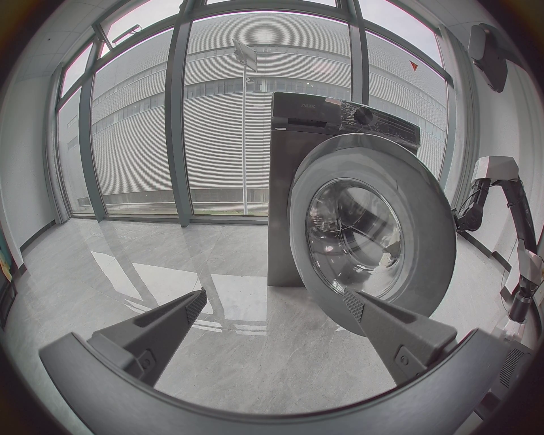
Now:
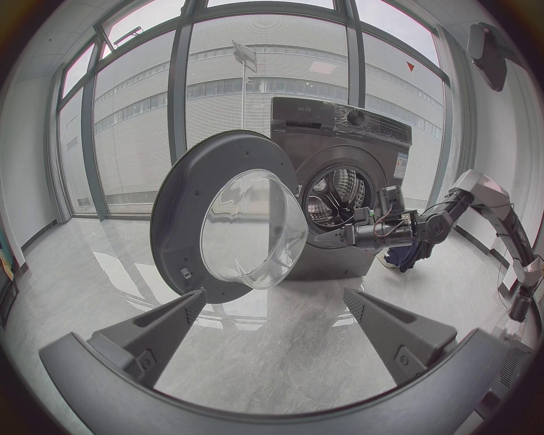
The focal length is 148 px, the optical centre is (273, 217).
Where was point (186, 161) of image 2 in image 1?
moved
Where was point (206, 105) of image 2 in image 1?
[205, 104]
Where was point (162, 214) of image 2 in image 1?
moved
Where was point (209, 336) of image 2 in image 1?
[206, 345]
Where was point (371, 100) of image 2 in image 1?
[372, 100]
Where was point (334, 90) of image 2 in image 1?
[335, 90]
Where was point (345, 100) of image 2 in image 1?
[348, 100]
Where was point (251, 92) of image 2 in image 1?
[251, 92]
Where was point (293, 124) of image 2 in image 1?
[296, 122]
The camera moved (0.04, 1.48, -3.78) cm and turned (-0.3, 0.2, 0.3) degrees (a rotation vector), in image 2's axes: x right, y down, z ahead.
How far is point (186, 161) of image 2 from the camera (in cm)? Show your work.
Same point in image 1: it moved, so can't triangulate
Estimated depth ≈ 20.4 cm
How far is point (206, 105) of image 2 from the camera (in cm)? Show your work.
Same point in image 1: (205, 104)
Lens distortion: too large to triangulate
Estimated depth ≈ 98.2 cm
